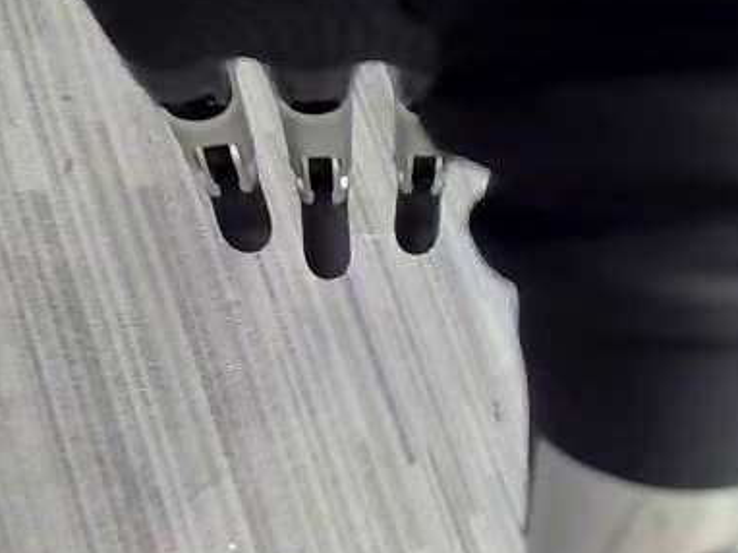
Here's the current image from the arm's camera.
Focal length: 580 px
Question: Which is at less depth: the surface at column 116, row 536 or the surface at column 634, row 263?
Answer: The surface at column 634, row 263

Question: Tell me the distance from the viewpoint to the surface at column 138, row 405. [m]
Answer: 0.586 m

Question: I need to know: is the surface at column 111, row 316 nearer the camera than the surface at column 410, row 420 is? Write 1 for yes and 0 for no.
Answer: 1

